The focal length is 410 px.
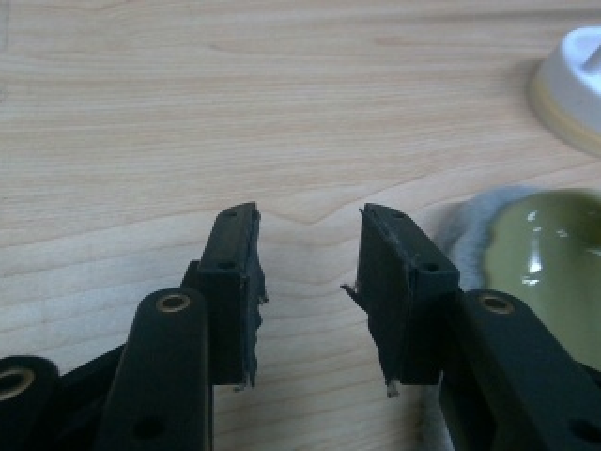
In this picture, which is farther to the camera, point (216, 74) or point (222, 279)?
point (216, 74)

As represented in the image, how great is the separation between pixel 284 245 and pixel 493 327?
93 mm

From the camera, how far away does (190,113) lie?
180mm

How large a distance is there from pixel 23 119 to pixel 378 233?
15.8 cm

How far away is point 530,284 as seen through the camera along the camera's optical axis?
0.472ft

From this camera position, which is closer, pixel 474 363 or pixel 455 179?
pixel 474 363

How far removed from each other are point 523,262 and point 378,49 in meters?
0.140

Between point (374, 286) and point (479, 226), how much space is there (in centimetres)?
8.0

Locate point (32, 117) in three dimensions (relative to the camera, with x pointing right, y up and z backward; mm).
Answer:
(-114, 46, -165)

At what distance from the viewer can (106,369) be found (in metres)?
0.063

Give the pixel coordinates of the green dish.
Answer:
(588, 273)

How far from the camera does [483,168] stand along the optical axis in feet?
0.625

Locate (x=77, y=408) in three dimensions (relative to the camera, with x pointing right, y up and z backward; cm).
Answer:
(-3.4, -2.8, -6.0)

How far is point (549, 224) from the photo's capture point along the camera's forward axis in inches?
5.69

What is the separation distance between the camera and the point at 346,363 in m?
0.133

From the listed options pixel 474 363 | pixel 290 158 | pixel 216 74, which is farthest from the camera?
pixel 216 74

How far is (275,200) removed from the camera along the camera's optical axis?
163 mm

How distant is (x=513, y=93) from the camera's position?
22.4 centimetres
